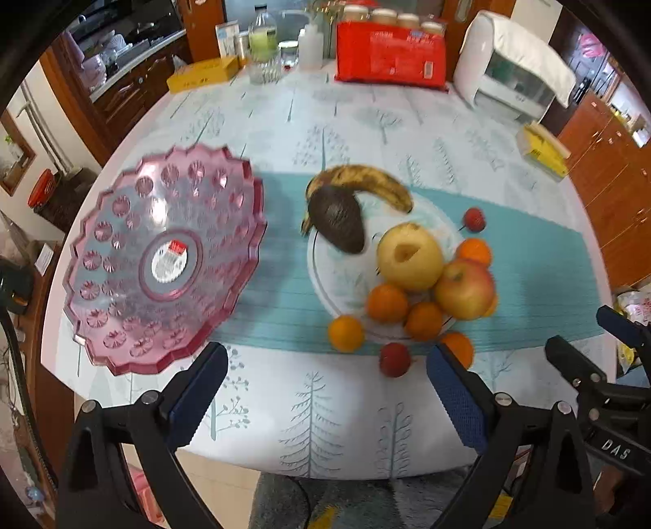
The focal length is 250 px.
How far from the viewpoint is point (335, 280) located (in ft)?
0.882

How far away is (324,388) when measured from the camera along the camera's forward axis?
22.7 cm

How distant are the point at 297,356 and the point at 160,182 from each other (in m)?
0.284

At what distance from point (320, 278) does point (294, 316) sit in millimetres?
49

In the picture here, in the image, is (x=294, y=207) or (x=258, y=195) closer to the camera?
(x=258, y=195)

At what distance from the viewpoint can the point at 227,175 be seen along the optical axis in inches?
10.01

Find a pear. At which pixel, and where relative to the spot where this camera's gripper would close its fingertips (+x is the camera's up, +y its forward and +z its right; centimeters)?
(409, 254), offset (5.6, 9.6, 8.0)

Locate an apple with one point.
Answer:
(464, 289)

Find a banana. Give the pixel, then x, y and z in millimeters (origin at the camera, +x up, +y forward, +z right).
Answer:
[366,181], at (118, 293, 53)

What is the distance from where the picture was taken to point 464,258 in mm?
231

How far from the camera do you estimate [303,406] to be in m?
0.219

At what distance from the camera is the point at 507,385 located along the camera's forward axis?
8.90 inches

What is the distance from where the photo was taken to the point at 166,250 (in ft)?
0.886

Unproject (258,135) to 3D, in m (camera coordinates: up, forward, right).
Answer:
(0.232, 0.358, -0.108)

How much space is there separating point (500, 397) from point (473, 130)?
22.28 inches

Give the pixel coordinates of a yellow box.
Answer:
(203,73)

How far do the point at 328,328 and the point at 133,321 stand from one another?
0.218m

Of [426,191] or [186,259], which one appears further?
[426,191]

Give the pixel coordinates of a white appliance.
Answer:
(512, 68)

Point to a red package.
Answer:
(390, 53)

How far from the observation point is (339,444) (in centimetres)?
20.5

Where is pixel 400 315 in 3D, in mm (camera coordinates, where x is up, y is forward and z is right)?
(-38, 230, 73)

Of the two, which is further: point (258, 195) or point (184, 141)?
point (184, 141)
